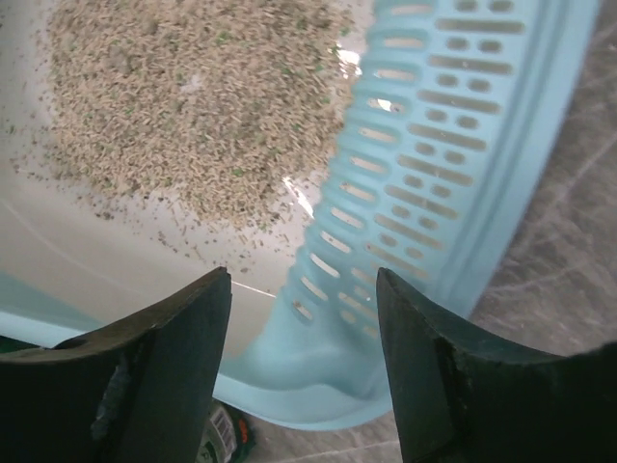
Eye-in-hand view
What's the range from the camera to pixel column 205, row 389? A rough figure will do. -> 5 inches or so.
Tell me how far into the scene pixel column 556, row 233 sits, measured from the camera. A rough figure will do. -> 9 inches.
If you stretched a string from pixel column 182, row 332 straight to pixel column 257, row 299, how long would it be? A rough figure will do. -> Straight line: 8 inches.
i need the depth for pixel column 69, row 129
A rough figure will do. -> It's roughly 13 inches from the lens.
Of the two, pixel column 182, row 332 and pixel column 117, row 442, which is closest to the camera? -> The nearer one is pixel column 117, row 442.
